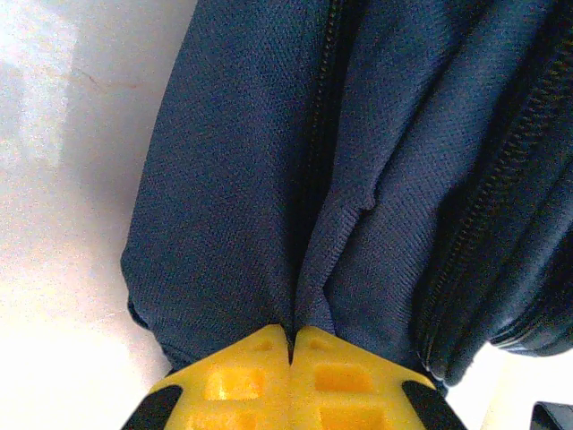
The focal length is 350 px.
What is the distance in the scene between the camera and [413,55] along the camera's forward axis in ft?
0.228

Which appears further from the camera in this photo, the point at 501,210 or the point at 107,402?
the point at 107,402

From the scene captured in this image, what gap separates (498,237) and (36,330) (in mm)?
145

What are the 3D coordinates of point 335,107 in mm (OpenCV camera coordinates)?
(12, -26, 85)

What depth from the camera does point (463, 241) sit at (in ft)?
0.273

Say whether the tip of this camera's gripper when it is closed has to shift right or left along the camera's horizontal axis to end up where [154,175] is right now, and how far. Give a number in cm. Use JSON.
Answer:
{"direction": "left", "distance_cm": 4.0}

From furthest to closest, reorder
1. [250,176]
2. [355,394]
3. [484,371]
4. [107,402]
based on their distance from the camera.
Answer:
[484,371], [107,402], [250,176], [355,394]

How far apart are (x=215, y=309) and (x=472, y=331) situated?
0.073 m

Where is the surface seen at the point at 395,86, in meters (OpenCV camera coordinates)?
(0.022, -0.026, 0.072)

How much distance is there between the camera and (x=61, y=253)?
0.120 metres

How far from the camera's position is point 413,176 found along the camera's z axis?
0.078m

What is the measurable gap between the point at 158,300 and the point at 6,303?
0.161 ft

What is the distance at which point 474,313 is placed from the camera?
87 mm

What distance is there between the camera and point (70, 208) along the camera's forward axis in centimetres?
11.8

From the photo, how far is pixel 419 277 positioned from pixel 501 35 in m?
0.056

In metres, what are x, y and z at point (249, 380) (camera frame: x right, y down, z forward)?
(-0.008, 0.034, 0.072)

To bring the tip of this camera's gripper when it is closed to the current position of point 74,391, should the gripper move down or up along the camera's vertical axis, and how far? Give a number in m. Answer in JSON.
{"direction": "down", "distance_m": 0.034}

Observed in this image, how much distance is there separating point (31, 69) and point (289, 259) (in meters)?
0.095

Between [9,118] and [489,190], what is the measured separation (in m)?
0.131

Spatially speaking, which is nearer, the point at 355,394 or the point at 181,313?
the point at 355,394

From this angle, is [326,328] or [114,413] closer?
[326,328]

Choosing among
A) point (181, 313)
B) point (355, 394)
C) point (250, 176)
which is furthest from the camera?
point (181, 313)

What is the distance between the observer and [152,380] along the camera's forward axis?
0.157 metres

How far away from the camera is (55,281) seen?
0.396 feet

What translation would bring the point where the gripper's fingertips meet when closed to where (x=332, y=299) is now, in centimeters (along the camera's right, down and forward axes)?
(1.1, -1.2, 0.3)

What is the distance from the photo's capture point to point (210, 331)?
11.5cm

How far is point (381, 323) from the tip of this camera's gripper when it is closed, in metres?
0.025
